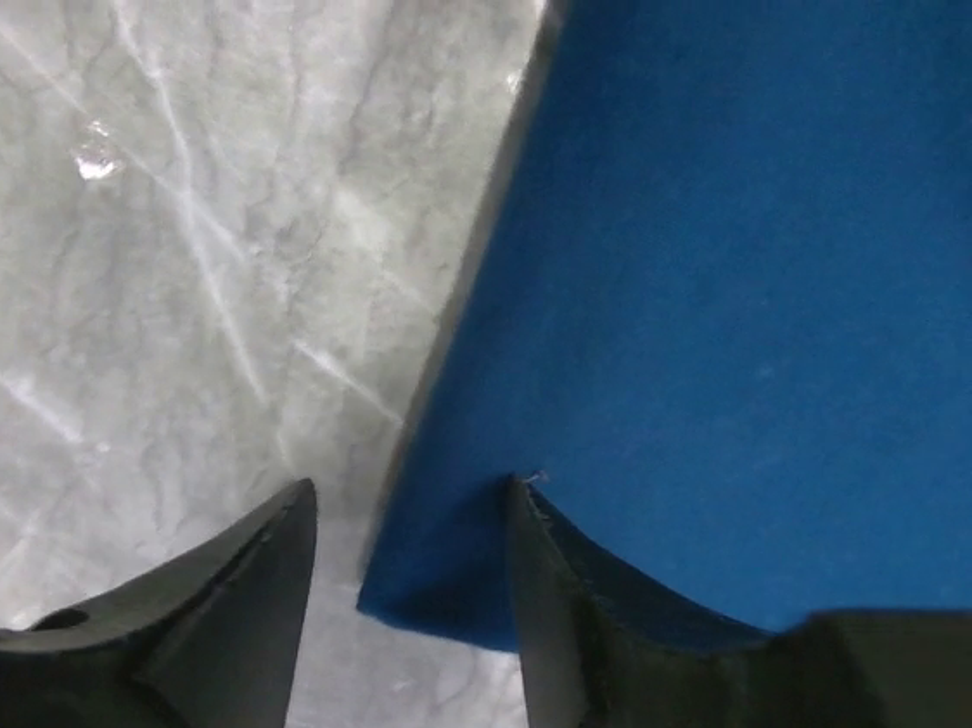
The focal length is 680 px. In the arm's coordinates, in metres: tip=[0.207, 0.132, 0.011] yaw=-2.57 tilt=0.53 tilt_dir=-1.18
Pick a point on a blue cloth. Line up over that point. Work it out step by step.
Blue cloth: at (716, 332)
Where the gripper would land: (407, 496)
Gap right in the image ≈ 0.063 m
Gap up in the image ≈ 0.037 m
Image right, in the arm's axes = (cos(yaw), sin(yaw)) = (cos(-2.57), sin(-2.57)) = (-0.841, -0.541)
Image up, in the arm's axes = (-sin(yaw), cos(yaw)) = (0.541, -0.841)
Move = gap right × image right + gap up × image up = 0.063 × (-0.841, -0.541) + 0.037 × (0.541, -0.841) = (-0.033, -0.065) m
New position = tip + move = (0.207, 0.132) + (-0.033, -0.065) = (0.174, 0.067) m
Distance to move = √((-0.033)² + (-0.065)²) = 0.073 m
Lined up before moving (within 0.02 m)? 0.073 ≥ 0.02, so no
